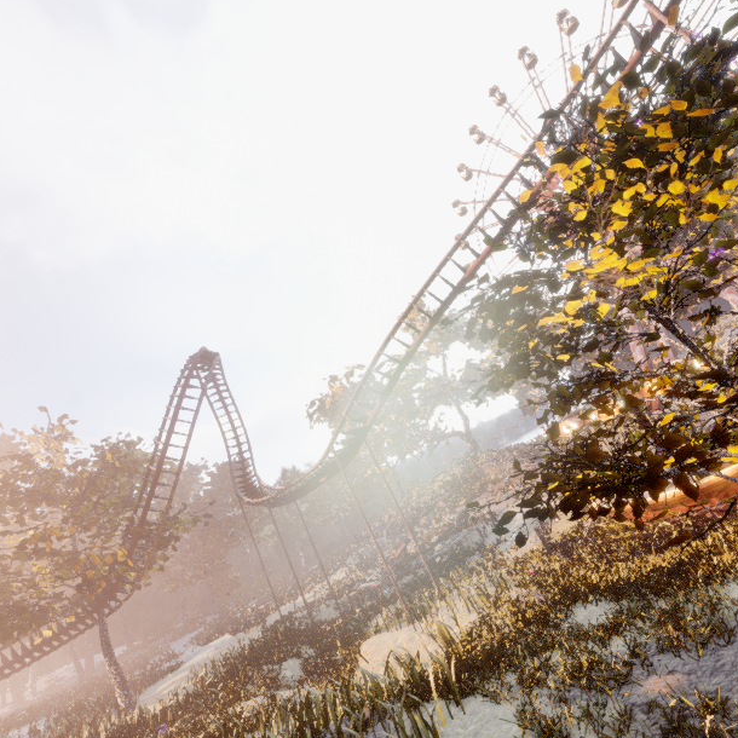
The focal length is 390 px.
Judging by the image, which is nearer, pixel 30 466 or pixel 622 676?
pixel 622 676

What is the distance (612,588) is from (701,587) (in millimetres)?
2789

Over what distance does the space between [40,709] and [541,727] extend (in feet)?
187

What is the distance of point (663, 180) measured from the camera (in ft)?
13.6

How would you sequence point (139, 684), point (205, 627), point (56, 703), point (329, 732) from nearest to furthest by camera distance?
point (329, 732), point (139, 684), point (56, 703), point (205, 627)

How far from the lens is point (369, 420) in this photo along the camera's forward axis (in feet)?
66.0

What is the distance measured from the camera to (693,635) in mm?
7128

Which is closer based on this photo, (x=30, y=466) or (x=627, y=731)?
(x=627, y=731)

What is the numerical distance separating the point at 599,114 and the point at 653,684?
8697mm

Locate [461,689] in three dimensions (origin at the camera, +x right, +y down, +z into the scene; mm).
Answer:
(2104, 7258, 8964)

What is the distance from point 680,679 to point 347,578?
3897cm

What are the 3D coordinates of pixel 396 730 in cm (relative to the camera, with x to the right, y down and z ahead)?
(58, 764, 836)

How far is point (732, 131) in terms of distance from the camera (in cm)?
397

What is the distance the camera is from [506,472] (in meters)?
53.1

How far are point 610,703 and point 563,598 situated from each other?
598 cm

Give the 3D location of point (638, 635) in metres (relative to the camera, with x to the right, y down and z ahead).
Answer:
(5.49, 5.43, 8.06)

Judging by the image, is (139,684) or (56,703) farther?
(56,703)

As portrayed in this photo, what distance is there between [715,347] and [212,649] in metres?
46.6

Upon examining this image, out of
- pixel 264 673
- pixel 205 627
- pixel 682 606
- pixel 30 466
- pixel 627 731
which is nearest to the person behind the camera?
pixel 627 731

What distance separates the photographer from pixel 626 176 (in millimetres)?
4371

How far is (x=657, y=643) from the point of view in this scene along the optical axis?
7.32 meters

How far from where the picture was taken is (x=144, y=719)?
21828 millimetres

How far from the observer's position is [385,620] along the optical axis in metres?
20.1
